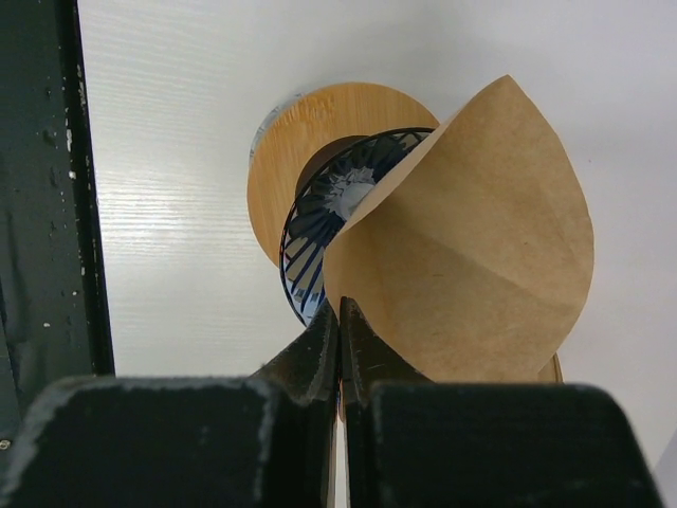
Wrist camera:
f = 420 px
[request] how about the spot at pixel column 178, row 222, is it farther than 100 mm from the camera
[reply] yes
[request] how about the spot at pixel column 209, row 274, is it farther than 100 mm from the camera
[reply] yes
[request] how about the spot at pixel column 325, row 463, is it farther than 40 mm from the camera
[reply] yes
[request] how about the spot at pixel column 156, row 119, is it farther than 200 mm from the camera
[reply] yes
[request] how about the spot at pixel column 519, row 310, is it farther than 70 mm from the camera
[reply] yes
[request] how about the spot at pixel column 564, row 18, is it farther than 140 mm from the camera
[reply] yes
